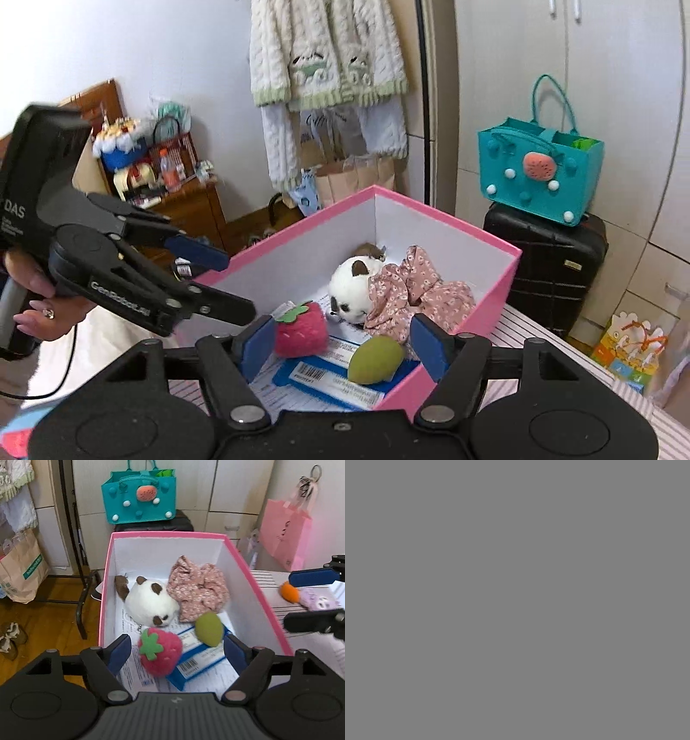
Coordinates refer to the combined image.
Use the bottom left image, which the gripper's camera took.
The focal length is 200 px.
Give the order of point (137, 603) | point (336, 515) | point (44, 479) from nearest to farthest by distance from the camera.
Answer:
1. point (137, 603)
2. point (336, 515)
3. point (44, 479)

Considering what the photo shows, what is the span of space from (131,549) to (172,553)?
0.244 ft

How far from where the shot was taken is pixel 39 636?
3.147 ft

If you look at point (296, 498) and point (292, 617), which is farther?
point (296, 498)

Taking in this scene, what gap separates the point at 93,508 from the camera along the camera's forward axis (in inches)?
34.45

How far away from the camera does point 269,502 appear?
2.729 feet

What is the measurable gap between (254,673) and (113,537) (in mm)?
301

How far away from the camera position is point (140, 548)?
337 millimetres

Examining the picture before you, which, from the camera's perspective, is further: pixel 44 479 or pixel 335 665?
pixel 44 479

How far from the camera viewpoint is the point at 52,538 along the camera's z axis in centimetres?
105.6

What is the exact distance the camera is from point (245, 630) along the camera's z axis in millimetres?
295

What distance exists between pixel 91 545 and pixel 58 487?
40.8 cm

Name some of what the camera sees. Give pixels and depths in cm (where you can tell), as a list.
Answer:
- plush strawberry [159, 650]: 23.9 cm
- panda toy [150, 603]: 27.9 cm
- crumpled floral cloth [196, 592]: 30.0 cm
- pink box [109, 586]
- orange plush [289, 592]: 39.0 cm
- pale purple plush [319, 600]: 36.9 cm

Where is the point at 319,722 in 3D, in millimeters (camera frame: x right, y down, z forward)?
(42, 36, 37)

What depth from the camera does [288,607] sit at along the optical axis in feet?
1.29

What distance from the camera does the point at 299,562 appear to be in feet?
2.47

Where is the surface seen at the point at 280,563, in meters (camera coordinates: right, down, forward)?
(0.513, -0.172, 0.845)

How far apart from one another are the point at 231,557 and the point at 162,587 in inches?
5.14
